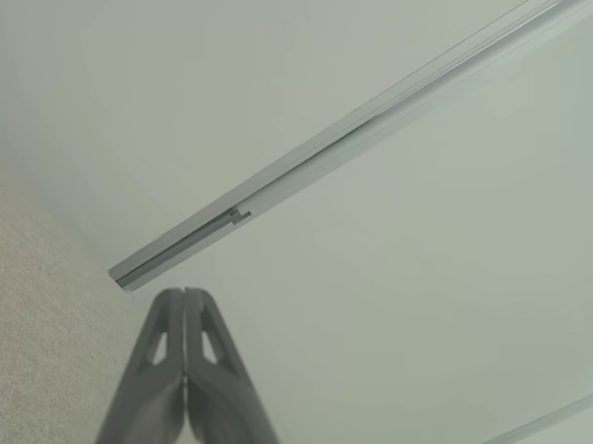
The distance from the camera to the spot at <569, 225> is 1.010 m.
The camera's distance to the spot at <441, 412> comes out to 1.191 m.
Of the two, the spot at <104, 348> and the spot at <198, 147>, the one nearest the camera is the spot at <104, 348>.
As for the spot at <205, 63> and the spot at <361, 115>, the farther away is the spot at <361, 115>.
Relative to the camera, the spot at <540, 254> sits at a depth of 1.026 m.
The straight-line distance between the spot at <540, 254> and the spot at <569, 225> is 0.071 m.
